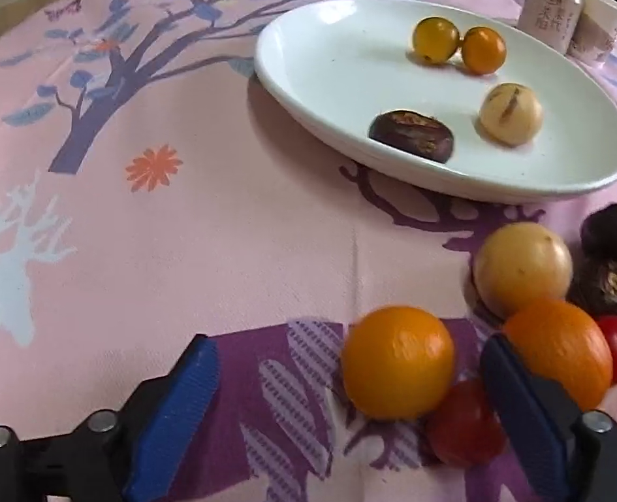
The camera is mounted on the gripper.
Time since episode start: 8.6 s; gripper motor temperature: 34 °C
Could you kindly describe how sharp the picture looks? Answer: The picture looks somewhat soft, without very crisp fine detail.
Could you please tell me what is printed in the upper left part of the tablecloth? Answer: A tree with bare-looking branches and leaves
How long would a straight line from the spot at pixel (274, 241) to the red fruit at (461, 424) be? Answer: 10.5 cm
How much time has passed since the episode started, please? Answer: 8.6 seconds have passed since the episode started.
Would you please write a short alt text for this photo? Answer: A gripper reaches toward colorful round fruits on a patterned pink tablecloth, with a white plate behind them.
